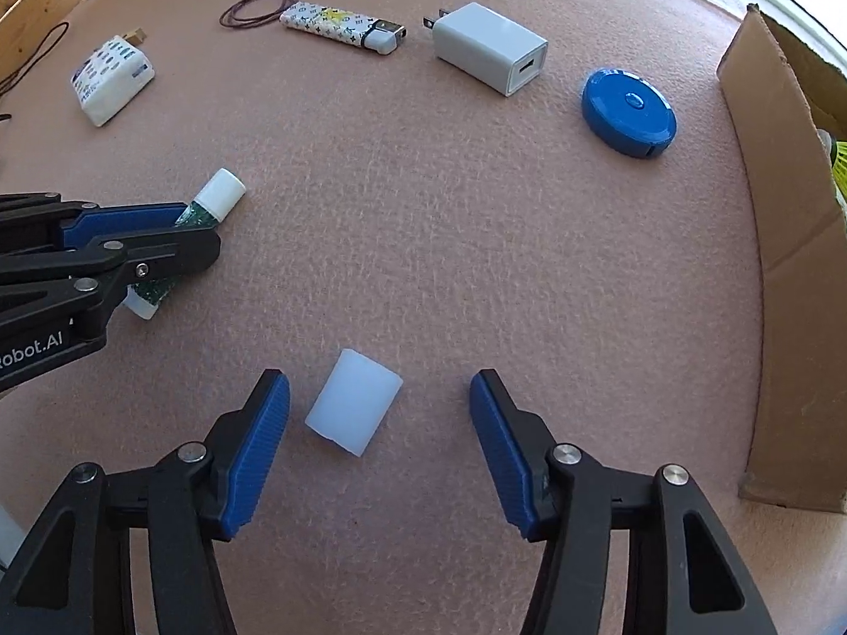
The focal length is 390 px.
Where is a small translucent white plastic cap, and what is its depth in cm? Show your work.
Pixel: (360, 390)
Opposite edges: (324, 385), (382, 418)
Size in the image = √((382 - 324)² + (418 - 385)²) = 67 px
Real size ≈ 2.1 cm
Depth = focal length · real size / size in the image = 390 · 2.1 / 67 = 12.2 cm
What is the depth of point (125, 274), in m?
0.102
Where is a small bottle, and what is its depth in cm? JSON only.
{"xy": [224, 188], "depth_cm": 14.7}
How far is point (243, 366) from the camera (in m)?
0.135
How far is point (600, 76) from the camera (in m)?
0.145
